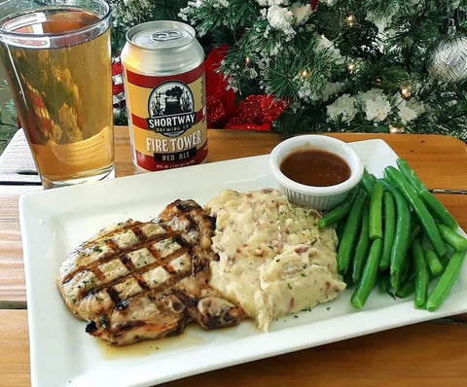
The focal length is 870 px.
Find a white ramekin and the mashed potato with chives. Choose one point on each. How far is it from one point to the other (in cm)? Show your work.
White ramekin: at (310, 192), depth ≈ 64.7 cm
Mashed potato with chives: at (271, 255), depth ≈ 60.7 cm
Difference across the image ≈ 5.4 cm
Depth difference = 64.7 - 60.7 = 4.0 cm
Straight-line distance = √(difference across the image² + depth difference²) = √(5.4² + 4.0²) = 6.7 cm
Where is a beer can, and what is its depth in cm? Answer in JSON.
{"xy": [165, 94], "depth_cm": 68.2}
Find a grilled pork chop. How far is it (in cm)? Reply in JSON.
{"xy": [147, 278], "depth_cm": 59.5}
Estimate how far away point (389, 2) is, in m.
0.738
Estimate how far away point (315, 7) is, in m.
0.766
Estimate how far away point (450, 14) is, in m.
0.788
